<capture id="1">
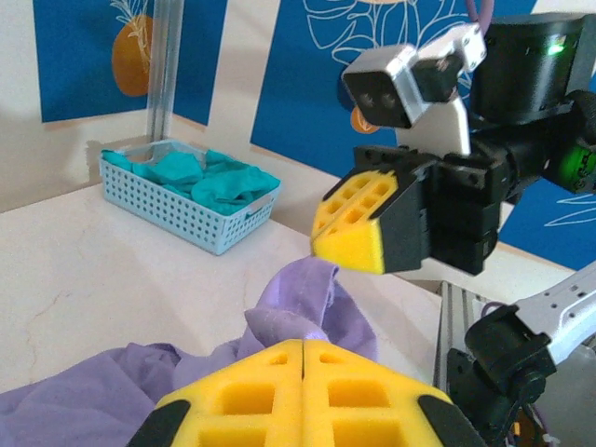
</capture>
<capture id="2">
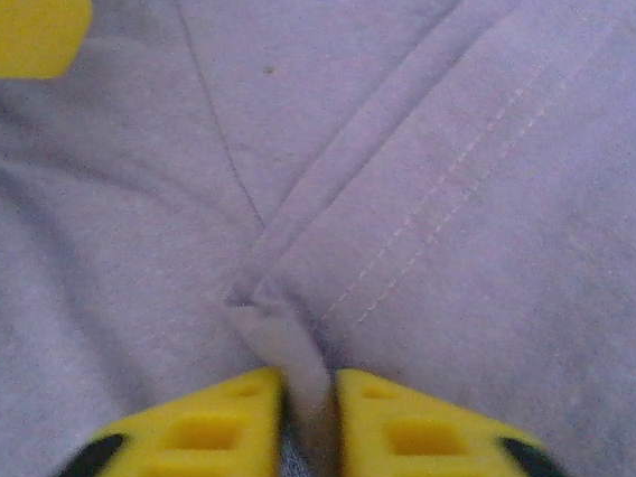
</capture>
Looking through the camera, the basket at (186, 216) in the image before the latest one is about 61.9 centimeters away.
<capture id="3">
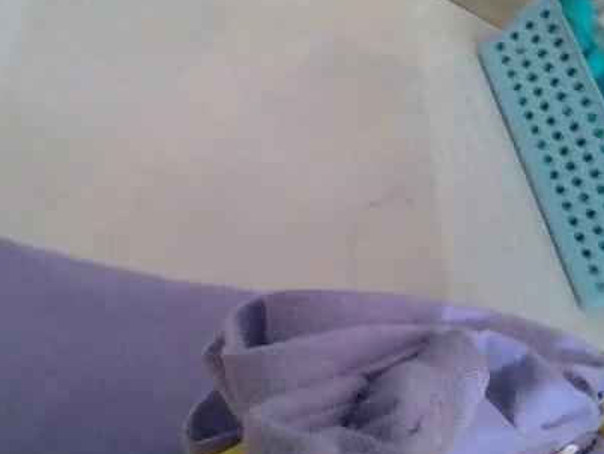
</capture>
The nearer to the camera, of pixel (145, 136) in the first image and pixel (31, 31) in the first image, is pixel (31, 31) in the first image.
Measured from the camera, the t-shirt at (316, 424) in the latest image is 7.8 centimeters away.
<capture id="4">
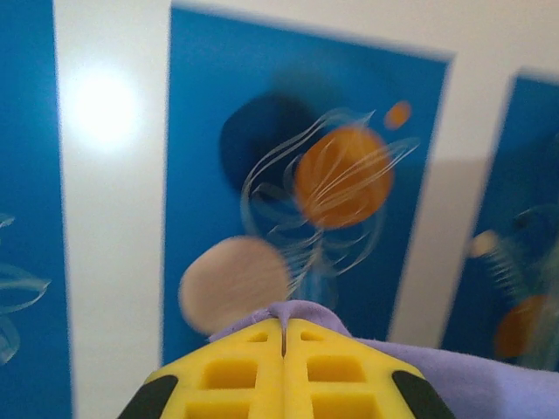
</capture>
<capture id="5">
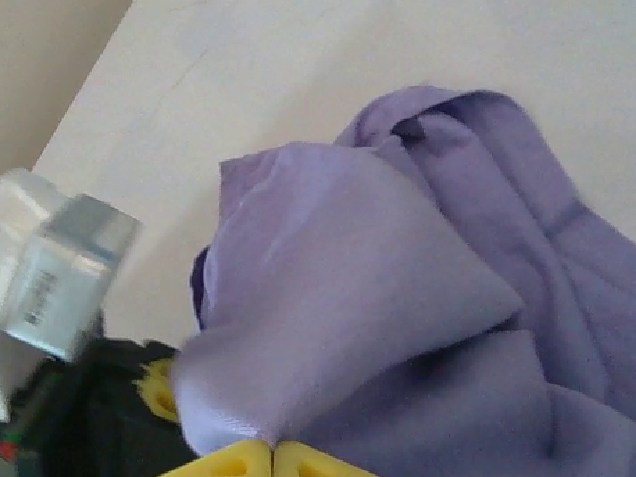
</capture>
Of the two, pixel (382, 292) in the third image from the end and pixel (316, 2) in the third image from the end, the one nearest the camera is pixel (382, 292) in the third image from the end.
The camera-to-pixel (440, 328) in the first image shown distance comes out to 62.0 centimeters.
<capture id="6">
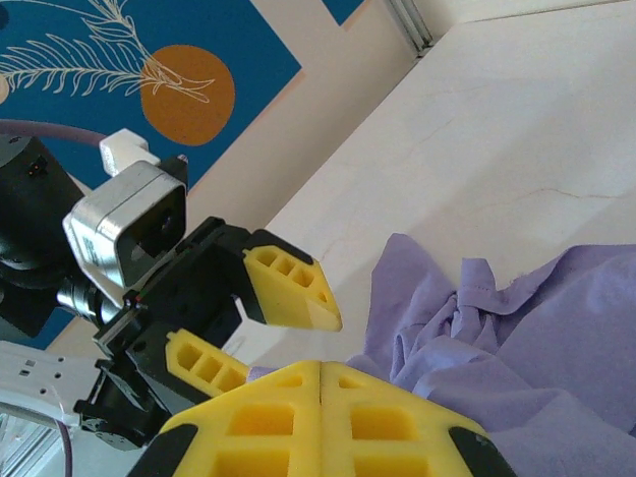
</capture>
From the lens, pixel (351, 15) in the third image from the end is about 46.9 centimeters away.
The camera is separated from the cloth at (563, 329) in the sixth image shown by 27.2 centimeters.
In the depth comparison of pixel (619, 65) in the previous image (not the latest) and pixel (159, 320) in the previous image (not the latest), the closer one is pixel (619, 65) in the previous image (not the latest).
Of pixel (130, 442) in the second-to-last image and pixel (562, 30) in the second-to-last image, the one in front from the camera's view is pixel (130, 442) in the second-to-last image.
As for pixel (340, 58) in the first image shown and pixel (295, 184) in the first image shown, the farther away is pixel (295, 184) in the first image shown.
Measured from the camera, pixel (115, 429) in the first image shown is 30.2 centimeters away.
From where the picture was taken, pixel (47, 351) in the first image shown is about 39.9 centimeters away.
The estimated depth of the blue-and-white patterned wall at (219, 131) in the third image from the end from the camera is 46.6 centimeters.
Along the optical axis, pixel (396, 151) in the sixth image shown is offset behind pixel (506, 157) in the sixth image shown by 14.9 centimeters.
